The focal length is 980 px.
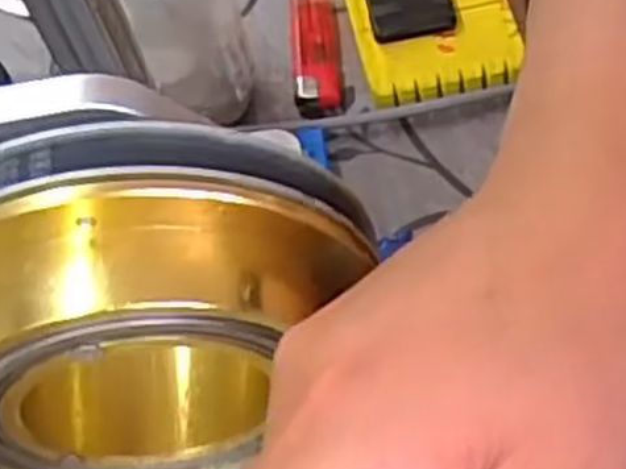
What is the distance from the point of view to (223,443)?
274mm

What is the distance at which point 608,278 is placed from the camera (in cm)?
18.8

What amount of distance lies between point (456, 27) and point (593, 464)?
33.5cm

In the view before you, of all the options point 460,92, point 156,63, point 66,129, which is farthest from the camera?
point 460,92

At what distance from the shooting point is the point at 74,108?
0.225 metres

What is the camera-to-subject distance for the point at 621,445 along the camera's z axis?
0.184 metres

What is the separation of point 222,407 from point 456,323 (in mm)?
111

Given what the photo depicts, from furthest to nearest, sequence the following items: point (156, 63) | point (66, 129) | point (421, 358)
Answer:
point (156, 63) → point (66, 129) → point (421, 358)

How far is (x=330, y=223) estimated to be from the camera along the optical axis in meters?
0.235

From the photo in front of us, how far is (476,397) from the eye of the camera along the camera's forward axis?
0.176 m

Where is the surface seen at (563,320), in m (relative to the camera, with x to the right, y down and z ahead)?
(0.047, 0.016, 0.182)

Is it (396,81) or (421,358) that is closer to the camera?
(421,358)

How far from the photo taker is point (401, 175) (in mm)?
451

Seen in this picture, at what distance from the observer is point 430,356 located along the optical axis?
0.180m

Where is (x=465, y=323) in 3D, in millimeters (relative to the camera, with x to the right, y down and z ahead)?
(29, 17, 183)

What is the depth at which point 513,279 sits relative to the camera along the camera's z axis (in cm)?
18.7

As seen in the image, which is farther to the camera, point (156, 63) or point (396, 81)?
point (396, 81)

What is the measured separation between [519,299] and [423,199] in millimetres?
258

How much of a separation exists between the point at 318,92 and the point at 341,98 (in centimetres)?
1.2

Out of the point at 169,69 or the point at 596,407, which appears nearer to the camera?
the point at 596,407

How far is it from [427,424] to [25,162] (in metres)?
0.109

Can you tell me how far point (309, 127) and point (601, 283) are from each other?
0.947 ft

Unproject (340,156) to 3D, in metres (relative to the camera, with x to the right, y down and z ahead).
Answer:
(0.013, -0.037, 0.464)
